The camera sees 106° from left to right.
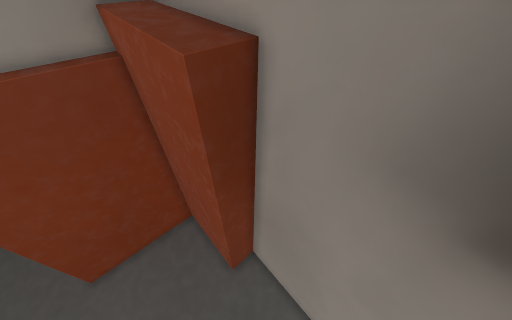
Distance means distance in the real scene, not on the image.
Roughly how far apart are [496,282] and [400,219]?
102 mm

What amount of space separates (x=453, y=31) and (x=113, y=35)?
24.59 inches

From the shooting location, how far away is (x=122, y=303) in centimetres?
83.5

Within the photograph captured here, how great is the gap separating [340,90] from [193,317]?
995 millimetres

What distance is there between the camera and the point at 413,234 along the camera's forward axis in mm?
269

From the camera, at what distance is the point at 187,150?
1.528 feet

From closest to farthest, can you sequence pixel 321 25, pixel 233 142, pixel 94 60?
pixel 321 25 < pixel 233 142 < pixel 94 60

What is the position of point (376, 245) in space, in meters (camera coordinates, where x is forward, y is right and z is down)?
(0.331, 0.204, 0.145)

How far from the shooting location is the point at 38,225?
59.9 cm

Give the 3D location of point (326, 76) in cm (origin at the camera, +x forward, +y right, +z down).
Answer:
(25.4, 9.2, -10.8)

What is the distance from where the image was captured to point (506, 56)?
14.3 cm

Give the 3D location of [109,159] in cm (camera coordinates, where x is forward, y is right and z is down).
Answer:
(63.4, -47.4, -0.2)

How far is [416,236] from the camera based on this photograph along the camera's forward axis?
0.267 m

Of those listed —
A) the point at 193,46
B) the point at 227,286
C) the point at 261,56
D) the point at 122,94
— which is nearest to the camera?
the point at 193,46

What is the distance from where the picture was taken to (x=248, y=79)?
0.341 m

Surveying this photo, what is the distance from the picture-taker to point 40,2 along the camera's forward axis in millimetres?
409

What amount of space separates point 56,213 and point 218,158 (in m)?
0.613

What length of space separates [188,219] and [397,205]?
1052 millimetres

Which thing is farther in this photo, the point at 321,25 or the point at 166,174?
the point at 166,174

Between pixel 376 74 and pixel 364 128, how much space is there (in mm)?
65

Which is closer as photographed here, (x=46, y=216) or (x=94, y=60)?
(x=94, y=60)

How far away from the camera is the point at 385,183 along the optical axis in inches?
10.39
